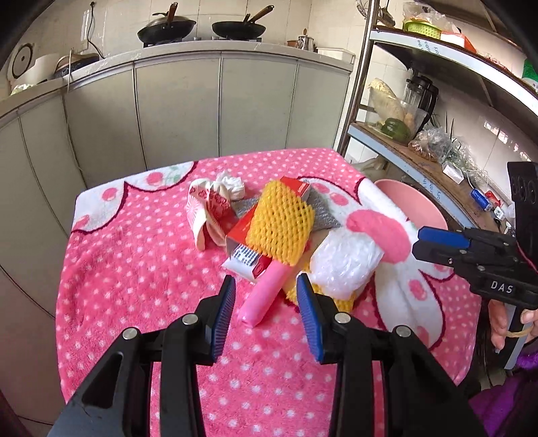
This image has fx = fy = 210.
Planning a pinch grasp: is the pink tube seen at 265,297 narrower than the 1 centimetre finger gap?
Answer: No.
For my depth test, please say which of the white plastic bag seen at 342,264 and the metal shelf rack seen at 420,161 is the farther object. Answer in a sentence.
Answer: The metal shelf rack is further.
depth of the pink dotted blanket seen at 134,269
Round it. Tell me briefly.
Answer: Somewhere near 19 centimetres.
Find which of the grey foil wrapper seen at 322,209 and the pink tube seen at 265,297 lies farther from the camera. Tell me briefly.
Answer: The grey foil wrapper, I'd say.
